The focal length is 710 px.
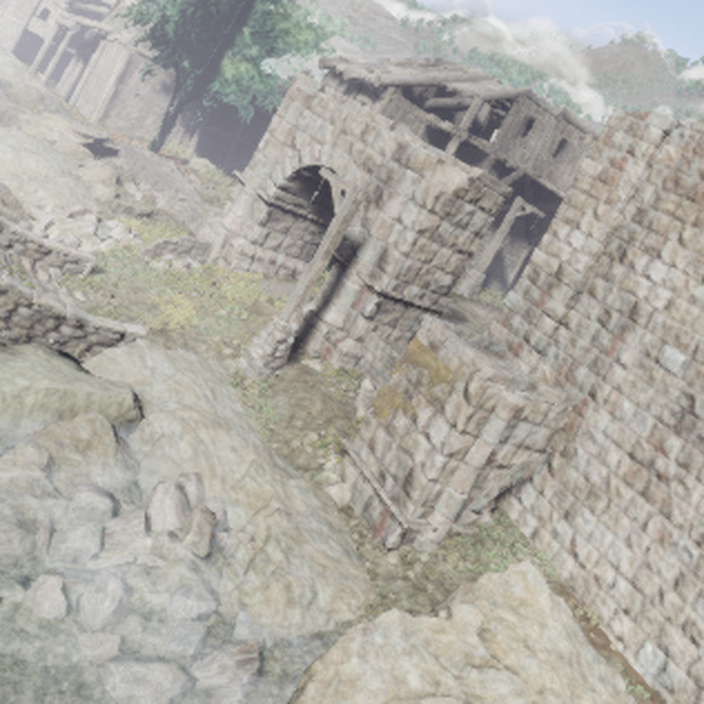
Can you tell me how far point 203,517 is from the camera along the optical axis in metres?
12.2

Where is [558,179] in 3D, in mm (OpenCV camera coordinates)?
(8955, -7535, 29584)

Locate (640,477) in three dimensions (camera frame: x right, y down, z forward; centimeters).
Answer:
(509, 211, 1284)

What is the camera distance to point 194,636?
34.0 ft

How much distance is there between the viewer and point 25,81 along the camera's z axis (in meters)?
36.6

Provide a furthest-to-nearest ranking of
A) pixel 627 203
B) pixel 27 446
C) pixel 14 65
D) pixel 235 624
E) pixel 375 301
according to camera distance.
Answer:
pixel 14 65 → pixel 375 301 → pixel 627 203 → pixel 27 446 → pixel 235 624

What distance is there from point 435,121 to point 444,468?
68.4ft

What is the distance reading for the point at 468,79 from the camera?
99.2 ft

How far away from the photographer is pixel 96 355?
597 inches

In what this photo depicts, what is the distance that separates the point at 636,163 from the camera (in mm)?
13306

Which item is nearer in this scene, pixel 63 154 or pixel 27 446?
pixel 27 446

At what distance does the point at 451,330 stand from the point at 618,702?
6.45 metres

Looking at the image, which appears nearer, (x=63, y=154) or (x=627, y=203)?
(x=627, y=203)

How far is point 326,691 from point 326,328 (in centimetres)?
997

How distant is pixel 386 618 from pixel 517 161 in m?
23.5

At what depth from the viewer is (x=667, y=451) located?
12.6 m

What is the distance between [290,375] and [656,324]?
26.9 feet

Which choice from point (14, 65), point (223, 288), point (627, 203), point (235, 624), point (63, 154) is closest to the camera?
point (235, 624)

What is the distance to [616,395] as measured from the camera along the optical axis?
13365mm

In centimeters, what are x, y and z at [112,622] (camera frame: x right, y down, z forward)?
(-312, 343, 1044)

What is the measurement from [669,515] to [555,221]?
592 centimetres

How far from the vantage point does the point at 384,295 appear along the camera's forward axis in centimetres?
1762

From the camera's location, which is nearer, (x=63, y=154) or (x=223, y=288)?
(x=223, y=288)
